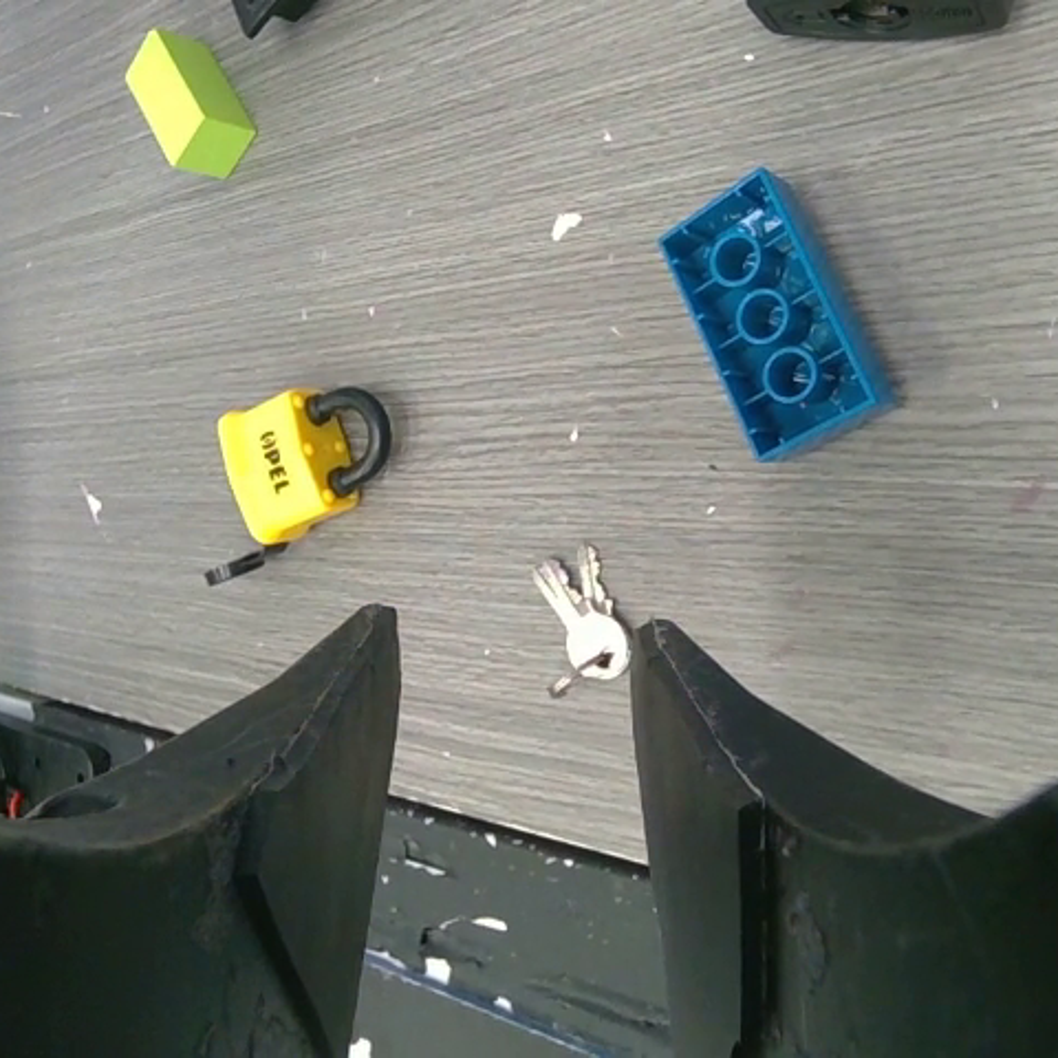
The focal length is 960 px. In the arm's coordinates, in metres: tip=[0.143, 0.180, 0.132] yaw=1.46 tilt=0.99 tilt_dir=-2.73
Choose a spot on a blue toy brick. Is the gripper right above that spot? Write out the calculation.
Blue toy brick: at (757, 281)
Spot straight below the gripper: (808, 570)
Offset right in the image ≈ -0.006 m
Offset up in the image ≈ 0.073 m
Image right, in the arm's axes = (cos(yaw), sin(yaw)) = (cos(1.46), sin(1.46)) = (0.111, 0.994)
Image up, in the arm's axes = (-sin(yaw), cos(yaw)) = (-0.994, 0.111)
Move = offset right × image right + offset up × image up = -0.006 × (0.111, 0.994) + 0.073 × (-0.994, 0.111) = (-0.073, 0.002) m
New position = tip + move = (0.143, 0.180) + (-0.073, 0.002) = (0.070, 0.182) m
Length of the move = √((-0.073)² + 0.002²) = 0.073 m
Lined up (within 0.02 m)? 0.073 ≥ 0.02, so no
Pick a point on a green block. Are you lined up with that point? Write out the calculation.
Green block: at (179, 87)
Spot straight below the gripper: (808, 570)
Offset right in the image ≈ -0.229 m
Offset up in the image ≈ 0.166 m
Image right, in the arm's axes = (cos(yaw), sin(yaw)) = (cos(1.46), sin(1.46)) = (0.111, 0.994)
Image up, in the arm's axes = (-sin(yaw), cos(yaw)) = (-0.994, 0.111)
Move = offset right × image right + offset up × image up = -0.229 × (0.111, 0.994) + 0.166 × (-0.994, 0.111) = (-0.190, -0.209) m
New position = tip + move = (0.143, 0.180) + (-0.190, -0.209) = (-0.047, -0.029) m
Length of the move = √((-0.190)² + (-0.209)²) = 0.282 m
Lined up (within 0.02 m)? 0.282 ≥ 0.02, so no
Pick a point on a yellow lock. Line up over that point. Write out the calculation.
Yellow lock: at (296, 472)
Spot straight below the gripper: (808, 570)
Offset right in the image ≈ -0.169 m
Offset up in the image ≈ 0.024 m
Image right, in the arm's axes = (cos(yaw), sin(yaw)) = (cos(1.46), sin(1.46)) = (0.111, 0.994)
Image up, in the arm's axes = (-sin(yaw), cos(yaw)) = (-0.994, 0.111)
Move = offset right × image right + offset up × image up = -0.169 × (0.111, 0.994) + 0.024 × (-0.994, 0.111) = (-0.043, -0.165) m
New position = tip + move = (0.143, 0.180) + (-0.043, -0.165) = (0.100, 0.015) m
Length of the move = √((-0.043)² + (-0.165)²) = 0.171 m
Already lined up (within 0.02 m)? 0.171 ≥ 0.02, so no
